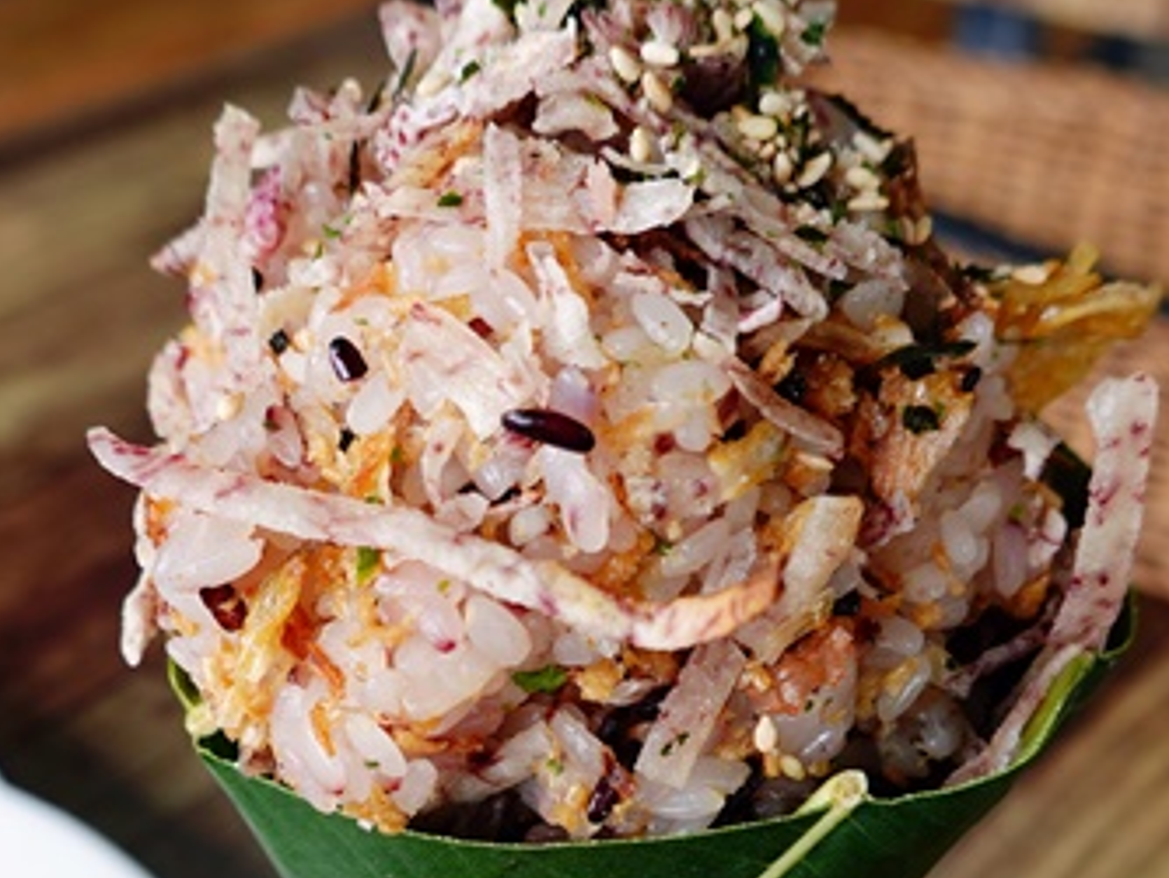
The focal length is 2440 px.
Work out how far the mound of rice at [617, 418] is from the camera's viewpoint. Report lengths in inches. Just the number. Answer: 10.3
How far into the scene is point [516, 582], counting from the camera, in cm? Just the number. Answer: 25.6
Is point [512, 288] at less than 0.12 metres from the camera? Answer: No.
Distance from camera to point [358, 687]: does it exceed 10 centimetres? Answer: Yes.
